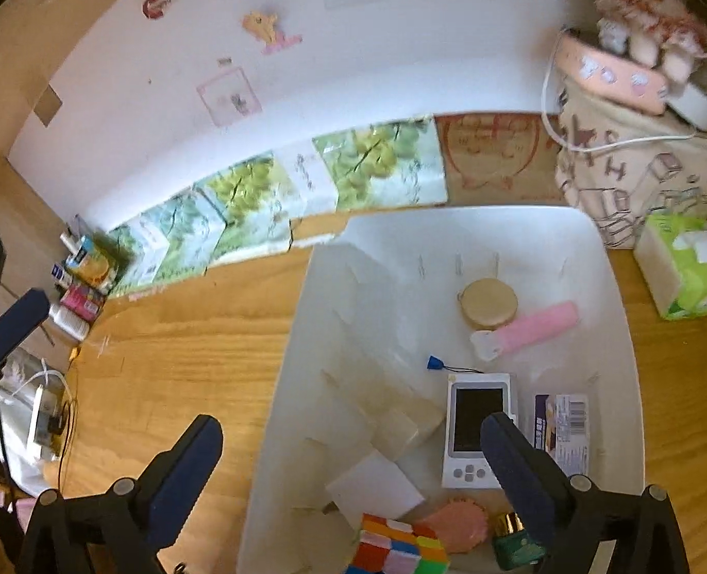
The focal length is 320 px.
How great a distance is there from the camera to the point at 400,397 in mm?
254

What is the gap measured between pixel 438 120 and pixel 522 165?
130 mm

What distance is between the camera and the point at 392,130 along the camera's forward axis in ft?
1.164

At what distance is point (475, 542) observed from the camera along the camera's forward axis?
0.154m

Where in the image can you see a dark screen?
(477, 431)

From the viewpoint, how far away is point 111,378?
396 mm

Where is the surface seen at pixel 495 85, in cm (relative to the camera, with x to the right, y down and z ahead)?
(16.0, -23.8, 28.6)

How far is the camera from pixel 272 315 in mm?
357

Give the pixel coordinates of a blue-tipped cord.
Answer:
[436,364]

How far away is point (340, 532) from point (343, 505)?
0.038 meters

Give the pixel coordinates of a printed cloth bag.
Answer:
[631,183]

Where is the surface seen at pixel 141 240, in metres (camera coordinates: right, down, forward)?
(-0.440, -0.111, 0.556)

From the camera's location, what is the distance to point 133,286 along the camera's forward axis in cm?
53.0

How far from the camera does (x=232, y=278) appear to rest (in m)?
0.423

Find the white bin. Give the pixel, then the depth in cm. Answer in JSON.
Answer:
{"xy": [621, 333], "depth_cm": 14.9}

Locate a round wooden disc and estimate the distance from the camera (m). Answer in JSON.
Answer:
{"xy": [490, 301], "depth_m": 0.270}

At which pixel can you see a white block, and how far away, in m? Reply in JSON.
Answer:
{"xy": [374, 486], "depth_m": 0.190}

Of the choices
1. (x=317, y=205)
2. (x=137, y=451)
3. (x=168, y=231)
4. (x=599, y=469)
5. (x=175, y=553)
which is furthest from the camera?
(x=168, y=231)

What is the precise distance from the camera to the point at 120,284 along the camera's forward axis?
0.560 m

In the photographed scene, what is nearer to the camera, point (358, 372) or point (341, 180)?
point (358, 372)

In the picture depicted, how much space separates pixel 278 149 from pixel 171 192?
0.695ft

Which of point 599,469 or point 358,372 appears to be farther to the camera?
point 358,372

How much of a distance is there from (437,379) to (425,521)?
0.119 meters
